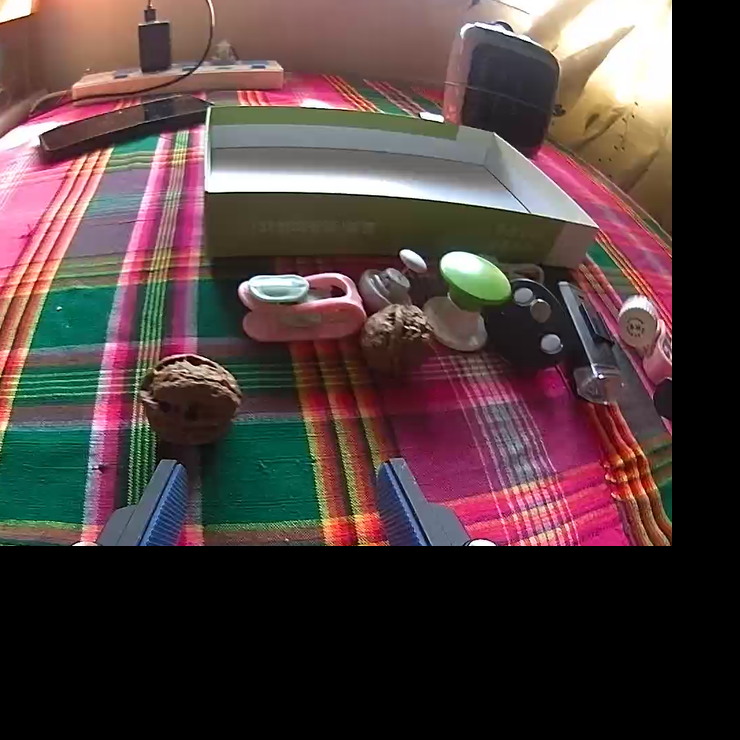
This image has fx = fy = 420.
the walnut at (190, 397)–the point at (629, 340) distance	242 millimeters.
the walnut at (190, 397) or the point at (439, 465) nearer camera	The walnut at (190, 397).
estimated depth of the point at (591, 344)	171 millimeters.
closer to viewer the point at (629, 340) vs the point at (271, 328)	The point at (271, 328).
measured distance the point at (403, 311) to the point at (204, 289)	88 millimeters.
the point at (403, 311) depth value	156 millimeters.
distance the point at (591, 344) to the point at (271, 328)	147 millimeters.
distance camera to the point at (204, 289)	183 millimeters.
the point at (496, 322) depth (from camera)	182 millimeters.
